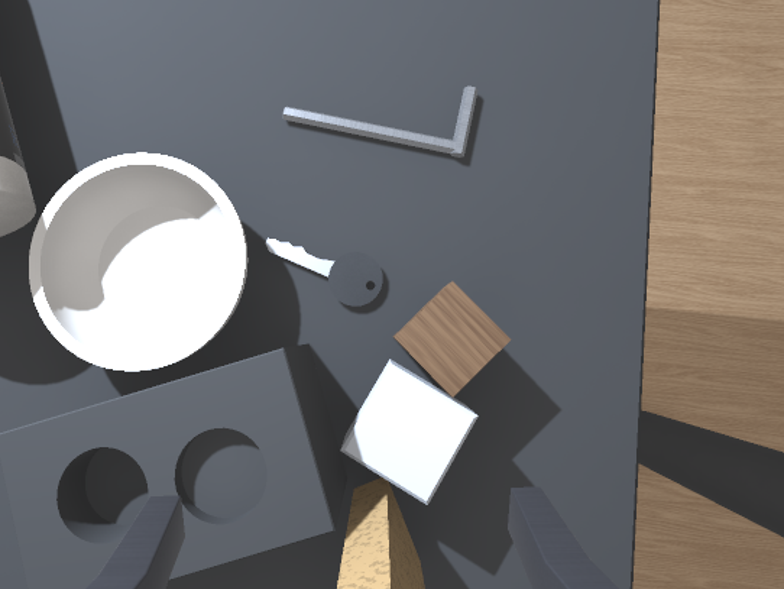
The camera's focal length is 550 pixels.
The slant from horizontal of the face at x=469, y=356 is 0 degrees.
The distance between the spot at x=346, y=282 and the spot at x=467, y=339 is 59mm.
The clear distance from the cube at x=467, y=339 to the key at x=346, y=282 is 17mm.
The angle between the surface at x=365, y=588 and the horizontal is 90 degrees.
